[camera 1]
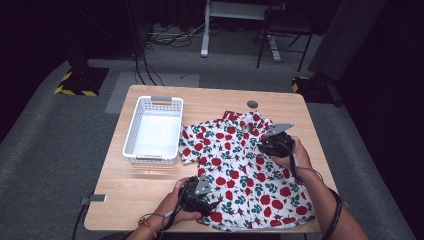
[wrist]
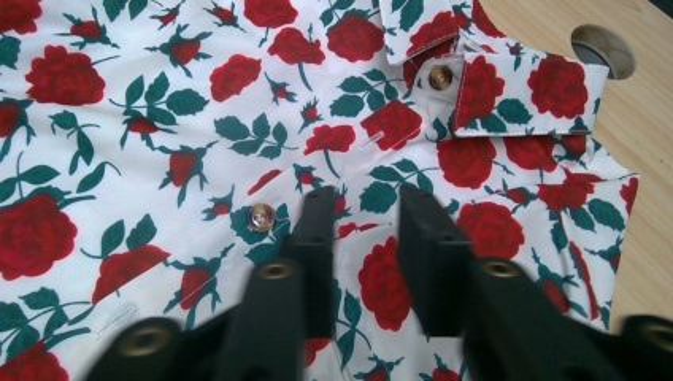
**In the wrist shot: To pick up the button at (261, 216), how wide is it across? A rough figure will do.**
1 centimetre wide.

